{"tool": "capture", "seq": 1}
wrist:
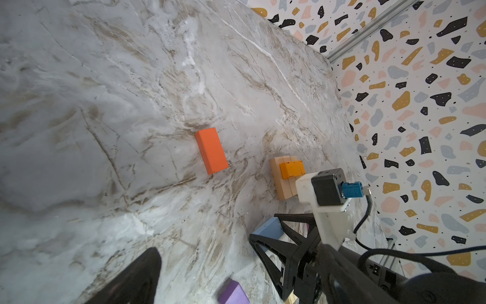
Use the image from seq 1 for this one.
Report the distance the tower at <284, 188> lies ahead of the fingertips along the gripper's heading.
about 0.202 m
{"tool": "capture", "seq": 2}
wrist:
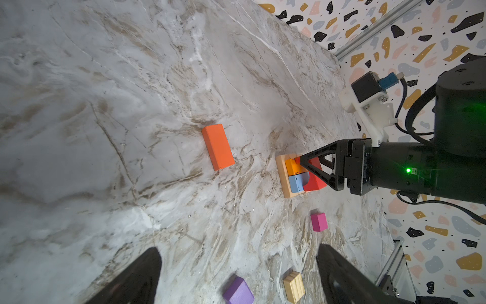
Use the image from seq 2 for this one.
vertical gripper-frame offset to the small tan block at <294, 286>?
down 0.201 m
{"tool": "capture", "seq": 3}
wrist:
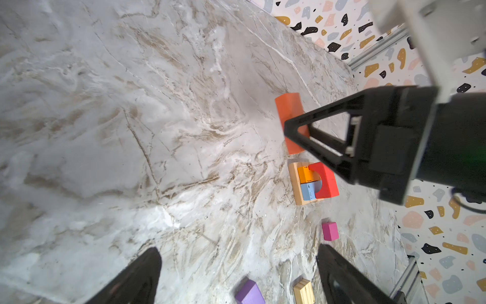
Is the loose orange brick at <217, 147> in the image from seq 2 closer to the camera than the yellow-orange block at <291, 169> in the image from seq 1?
yes
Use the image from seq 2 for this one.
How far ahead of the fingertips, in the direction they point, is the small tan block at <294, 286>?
about 0.096 m
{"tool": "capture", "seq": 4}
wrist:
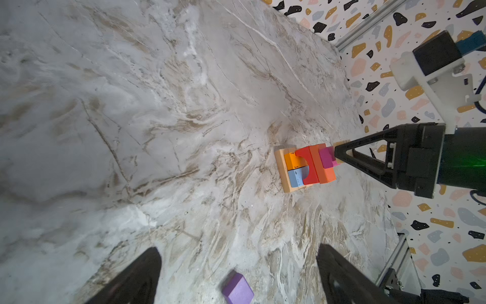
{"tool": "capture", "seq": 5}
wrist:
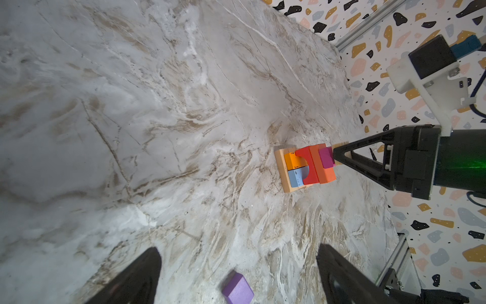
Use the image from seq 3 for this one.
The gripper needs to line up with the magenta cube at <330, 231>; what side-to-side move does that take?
right 0.182 m
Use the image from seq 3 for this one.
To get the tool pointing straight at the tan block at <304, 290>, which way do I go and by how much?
right 0.102 m and down 0.208 m
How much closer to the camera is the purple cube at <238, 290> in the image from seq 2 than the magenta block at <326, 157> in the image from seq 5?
0.056 m
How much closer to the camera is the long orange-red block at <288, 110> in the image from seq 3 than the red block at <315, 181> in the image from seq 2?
0.119 m
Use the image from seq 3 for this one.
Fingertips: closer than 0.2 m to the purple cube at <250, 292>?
yes
